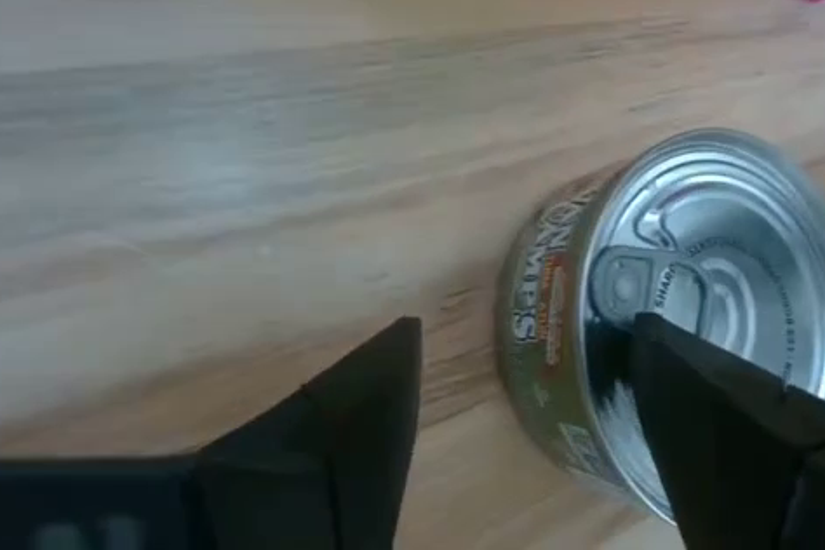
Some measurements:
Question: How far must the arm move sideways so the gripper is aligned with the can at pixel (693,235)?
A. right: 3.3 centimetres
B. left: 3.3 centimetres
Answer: A

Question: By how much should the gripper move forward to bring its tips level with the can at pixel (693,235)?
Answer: 1.0 centimetres

